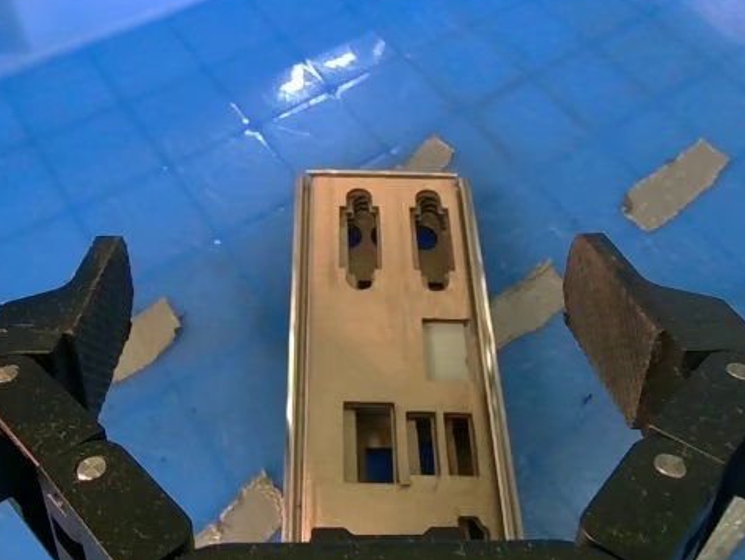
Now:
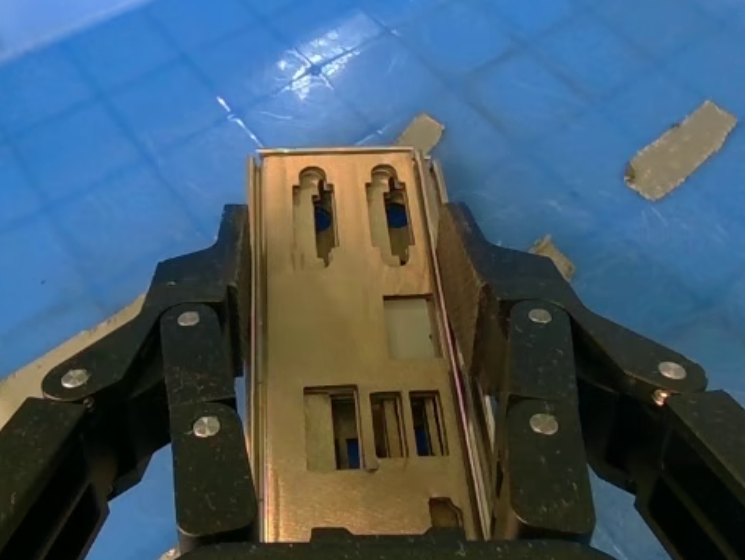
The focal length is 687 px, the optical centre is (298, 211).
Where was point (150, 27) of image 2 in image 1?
[172, 38]
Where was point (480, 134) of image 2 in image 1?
[486, 160]
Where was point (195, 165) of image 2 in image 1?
[214, 176]
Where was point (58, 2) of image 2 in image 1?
[86, 9]
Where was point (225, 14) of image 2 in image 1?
[245, 30]
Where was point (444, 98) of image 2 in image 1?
[453, 123]
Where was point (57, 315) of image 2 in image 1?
hidden
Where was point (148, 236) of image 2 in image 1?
[168, 243]
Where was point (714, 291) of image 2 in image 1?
hidden
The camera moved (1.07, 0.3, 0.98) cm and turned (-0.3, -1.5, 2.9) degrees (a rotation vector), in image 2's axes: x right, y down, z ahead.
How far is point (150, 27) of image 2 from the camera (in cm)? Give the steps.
In image 1: (172, 38)
Lens distortion: small
With the camera's turn undone = (172, 38) rotated by (0.3, 1.5, -2.9) degrees = (182, 41)
Disparity in x = 182 - 150 = 32 px
Pixels from centre = 182 - 298 = -116 px
Depth = (focal length * move right - pixels from centre * move ahead) / disparity = (687 * 1.07 - (-116) * 0.98) / 32 = (735.09 - (-113.68)) / 32 = 848.77 / 32 = 26.5 cm
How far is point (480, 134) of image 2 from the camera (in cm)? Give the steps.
In image 1: (486, 160)
Lens distortion: small
With the camera's turn undone = (486, 160) rotated by (0.3, 1.5, -2.9) degrees = (503, 146)
Disparity in x = 503 - 480 = 23 px
Pixels from centre = 503 - 298 = 205 px
Depth = (focal length * move right - pixels from centre * move ahead) / disparity = (687 * 1.07 - 205 * 0.98) / 23 = (735.09 - 200.9) / 23 = 534.19 / 23 = 23.2 cm
